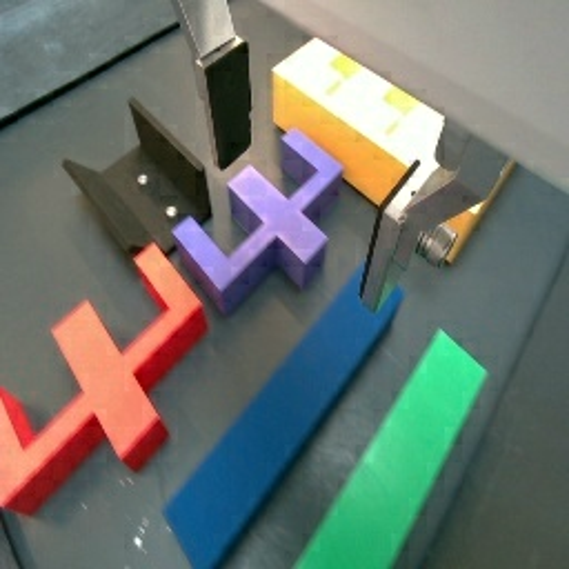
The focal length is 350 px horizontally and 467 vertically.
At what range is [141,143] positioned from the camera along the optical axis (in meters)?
0.382

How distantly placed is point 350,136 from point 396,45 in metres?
0.284

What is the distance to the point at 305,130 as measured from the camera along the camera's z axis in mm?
378

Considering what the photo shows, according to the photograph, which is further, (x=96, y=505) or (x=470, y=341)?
(x=470, y=341)

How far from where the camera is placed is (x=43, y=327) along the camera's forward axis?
29.5 cm

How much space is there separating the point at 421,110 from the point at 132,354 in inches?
12.65

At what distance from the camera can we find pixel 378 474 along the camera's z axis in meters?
0.208

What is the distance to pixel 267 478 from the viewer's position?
20.7 centimetres

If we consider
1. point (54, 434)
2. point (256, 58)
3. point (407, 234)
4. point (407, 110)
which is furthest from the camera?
point (256, 58)

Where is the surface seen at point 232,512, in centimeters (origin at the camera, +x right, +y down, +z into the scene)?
(-2.7, 9.9, 20.0)

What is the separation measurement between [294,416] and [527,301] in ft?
0.765

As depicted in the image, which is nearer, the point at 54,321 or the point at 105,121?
the point at 54,321

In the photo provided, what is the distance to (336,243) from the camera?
335mm

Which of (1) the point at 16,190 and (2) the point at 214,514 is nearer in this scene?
(2) the point at 214,514

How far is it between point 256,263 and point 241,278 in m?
0.018

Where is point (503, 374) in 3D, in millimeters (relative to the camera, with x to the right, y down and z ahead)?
(181, 54, 275)

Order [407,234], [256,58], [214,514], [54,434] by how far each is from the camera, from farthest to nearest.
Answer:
[256,58] → [54,434] → [214,514] → [407,234]

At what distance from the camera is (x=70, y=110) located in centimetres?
43.0

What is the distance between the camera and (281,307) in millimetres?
304

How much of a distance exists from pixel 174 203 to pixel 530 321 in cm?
33.8

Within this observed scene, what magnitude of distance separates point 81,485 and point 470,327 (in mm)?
316

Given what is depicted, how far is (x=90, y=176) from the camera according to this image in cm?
34.1

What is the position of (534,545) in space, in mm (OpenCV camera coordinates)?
(137, 105, 184)
